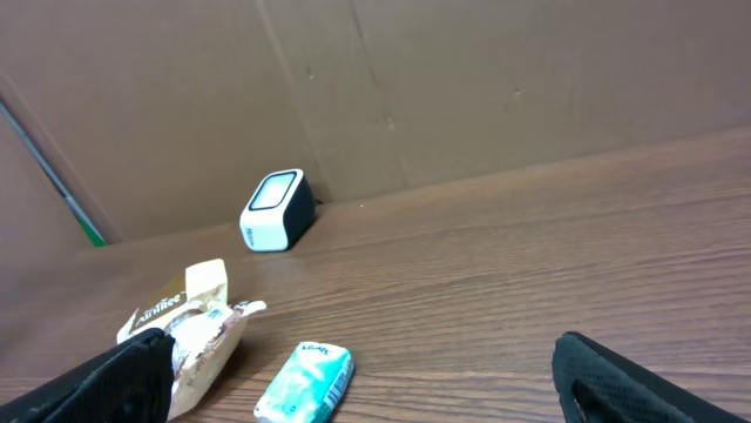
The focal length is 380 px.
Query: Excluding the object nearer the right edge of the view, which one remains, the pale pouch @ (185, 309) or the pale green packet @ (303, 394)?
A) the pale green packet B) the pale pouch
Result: B)
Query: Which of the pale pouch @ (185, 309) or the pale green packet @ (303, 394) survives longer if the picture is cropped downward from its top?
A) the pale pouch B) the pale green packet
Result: B)
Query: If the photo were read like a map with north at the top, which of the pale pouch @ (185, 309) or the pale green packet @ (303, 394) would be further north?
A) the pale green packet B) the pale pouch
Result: B)
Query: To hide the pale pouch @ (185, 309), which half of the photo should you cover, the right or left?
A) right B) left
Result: B)
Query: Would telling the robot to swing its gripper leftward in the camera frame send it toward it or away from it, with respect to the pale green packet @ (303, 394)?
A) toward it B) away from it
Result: A)
